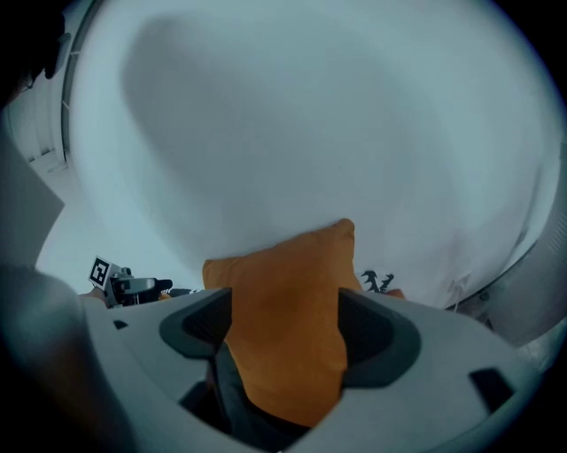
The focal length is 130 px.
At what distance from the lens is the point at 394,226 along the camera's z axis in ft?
0.633

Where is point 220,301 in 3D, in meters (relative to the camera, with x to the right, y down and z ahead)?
(-0.038, 0.046, 0.069)

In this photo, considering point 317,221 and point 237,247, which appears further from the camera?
point 237,247

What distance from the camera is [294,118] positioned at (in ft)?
0.484

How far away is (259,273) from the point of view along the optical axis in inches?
8.29

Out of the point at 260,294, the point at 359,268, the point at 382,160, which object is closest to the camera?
the point at 382,160

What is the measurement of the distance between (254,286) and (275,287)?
1.65 inches

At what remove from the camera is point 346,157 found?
0.525ft

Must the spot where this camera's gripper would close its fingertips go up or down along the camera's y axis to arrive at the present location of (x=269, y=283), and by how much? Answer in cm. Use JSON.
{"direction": "down", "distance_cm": 3.8}

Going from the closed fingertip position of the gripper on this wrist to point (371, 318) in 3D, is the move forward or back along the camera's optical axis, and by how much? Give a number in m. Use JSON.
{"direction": "back", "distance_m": 0.058}

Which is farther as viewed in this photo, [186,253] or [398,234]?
[186,253]

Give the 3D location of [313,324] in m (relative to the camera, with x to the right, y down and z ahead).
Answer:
(0.039, 0.135, 0.153)

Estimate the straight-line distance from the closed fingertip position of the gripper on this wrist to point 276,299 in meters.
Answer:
0.096

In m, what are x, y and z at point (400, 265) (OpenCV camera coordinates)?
(0.258, 0.092, 0.233)

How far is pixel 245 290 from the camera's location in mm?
213

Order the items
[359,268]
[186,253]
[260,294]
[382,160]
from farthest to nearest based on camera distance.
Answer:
[186,253], [359,268], [260,294], [382,160]

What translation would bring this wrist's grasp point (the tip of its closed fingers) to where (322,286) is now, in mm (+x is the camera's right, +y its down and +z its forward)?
(58, 29, 58)

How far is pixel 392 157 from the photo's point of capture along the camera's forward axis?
0.470 feet

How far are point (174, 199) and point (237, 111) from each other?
0.804 feet

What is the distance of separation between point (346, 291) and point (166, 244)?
1.790 feet

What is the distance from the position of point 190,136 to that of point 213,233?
0.205 meters

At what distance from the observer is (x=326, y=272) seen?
16.9cm

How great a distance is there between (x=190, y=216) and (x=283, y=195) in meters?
0.232

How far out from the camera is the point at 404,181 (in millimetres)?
154

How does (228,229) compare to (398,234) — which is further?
(228,229)

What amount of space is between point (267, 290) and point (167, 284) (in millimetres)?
291

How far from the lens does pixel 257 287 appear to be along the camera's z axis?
0.668ft
